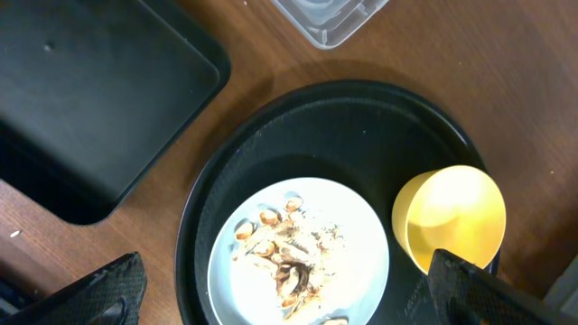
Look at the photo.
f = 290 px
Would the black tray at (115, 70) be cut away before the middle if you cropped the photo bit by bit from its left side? yes
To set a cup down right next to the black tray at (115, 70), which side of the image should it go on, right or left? left
